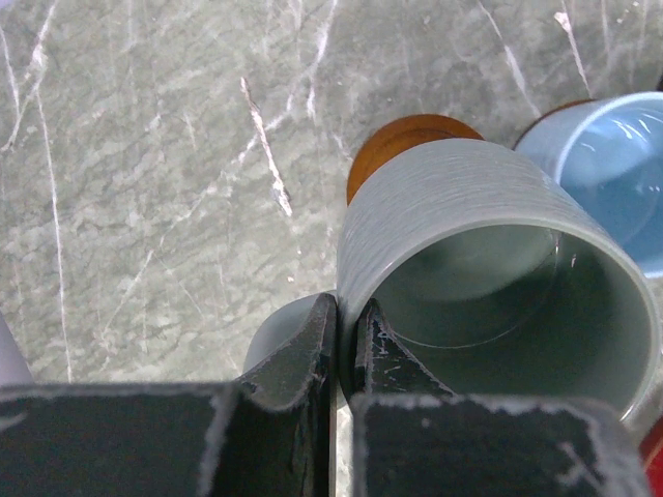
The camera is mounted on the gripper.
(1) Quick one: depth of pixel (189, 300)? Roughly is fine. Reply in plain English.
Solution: Its depth is about 37 cm.
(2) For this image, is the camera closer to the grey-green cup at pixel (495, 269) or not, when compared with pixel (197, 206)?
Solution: Yep.
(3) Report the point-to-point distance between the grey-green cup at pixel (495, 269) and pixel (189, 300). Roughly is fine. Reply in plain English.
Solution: roughly 27 cm
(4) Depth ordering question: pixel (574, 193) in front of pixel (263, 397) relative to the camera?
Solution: Nope.
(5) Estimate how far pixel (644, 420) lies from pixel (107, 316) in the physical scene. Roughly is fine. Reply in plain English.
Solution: Somewhere around 44 cm.
